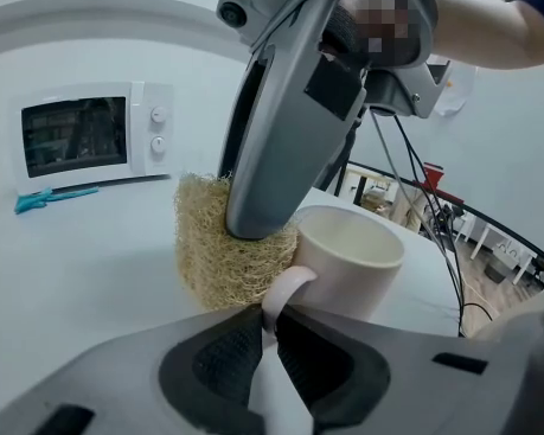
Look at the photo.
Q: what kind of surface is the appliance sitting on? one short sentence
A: It's sitting on a plain white tabletop.
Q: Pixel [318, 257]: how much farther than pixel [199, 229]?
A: 2.8 cm
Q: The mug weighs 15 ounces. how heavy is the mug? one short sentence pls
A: The mug weighs 15 ounces.
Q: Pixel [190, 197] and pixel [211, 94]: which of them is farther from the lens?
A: Pixel [211, 94]
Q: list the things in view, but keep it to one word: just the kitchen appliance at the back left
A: microwave
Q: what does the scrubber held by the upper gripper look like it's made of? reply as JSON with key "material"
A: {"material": "loofah fibre"}
